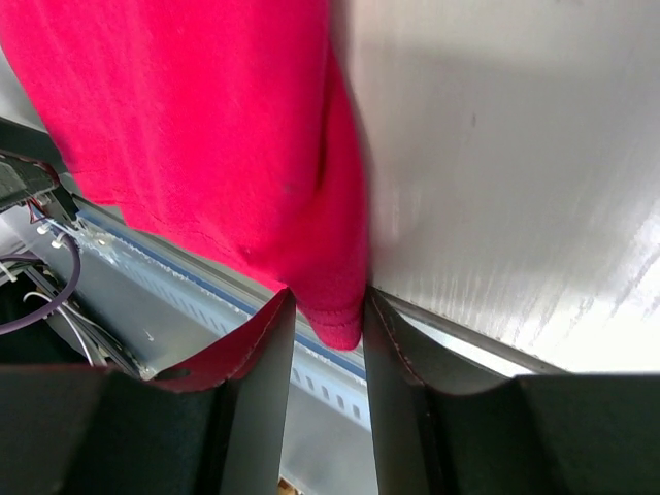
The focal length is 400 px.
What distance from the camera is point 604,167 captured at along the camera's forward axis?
83mm

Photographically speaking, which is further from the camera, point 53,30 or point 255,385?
point 53,30

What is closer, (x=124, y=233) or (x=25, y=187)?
(x=25, y=187)

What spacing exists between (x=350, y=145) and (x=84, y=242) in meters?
0.329

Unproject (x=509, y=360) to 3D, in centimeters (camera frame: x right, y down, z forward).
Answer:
(6.0, 3.8, 13.2)

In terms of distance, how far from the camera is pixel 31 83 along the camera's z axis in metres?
0.184

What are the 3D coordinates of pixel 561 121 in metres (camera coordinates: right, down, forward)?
(0.048, -0.026, 0.082)

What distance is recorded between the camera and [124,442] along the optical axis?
0.037 meters

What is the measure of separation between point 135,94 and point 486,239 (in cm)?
12.5

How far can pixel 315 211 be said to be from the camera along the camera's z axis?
0.407 feet

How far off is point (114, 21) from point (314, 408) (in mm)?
243

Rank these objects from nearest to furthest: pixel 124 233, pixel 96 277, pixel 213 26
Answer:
pixel 213 26
pixel 124 233
pixel 96 277

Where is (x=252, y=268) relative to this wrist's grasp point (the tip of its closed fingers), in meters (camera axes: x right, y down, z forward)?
(-0.029, -0.009, 0.007)

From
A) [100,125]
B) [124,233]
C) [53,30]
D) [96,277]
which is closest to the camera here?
[53,30]

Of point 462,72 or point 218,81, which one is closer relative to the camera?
point 462,72

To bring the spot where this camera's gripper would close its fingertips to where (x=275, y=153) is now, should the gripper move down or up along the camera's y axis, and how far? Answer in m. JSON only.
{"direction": "up", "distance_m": 0.044}

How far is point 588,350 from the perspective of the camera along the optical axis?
11.2cm

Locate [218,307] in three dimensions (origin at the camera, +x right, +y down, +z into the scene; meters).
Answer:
(-0.072, 0.038, 0.255)

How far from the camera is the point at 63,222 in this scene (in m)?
0.332

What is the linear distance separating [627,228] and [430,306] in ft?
0.216

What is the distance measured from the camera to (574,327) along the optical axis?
0.111 metres

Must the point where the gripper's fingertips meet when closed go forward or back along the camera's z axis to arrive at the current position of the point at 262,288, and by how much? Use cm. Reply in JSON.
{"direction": "forward", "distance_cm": 5.8}

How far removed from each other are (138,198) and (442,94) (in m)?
0.150

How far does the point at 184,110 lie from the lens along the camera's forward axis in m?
0.128

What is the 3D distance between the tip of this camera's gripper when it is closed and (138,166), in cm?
9.7

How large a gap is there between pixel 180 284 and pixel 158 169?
0.134 meters

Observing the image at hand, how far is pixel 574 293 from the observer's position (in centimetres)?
10.5
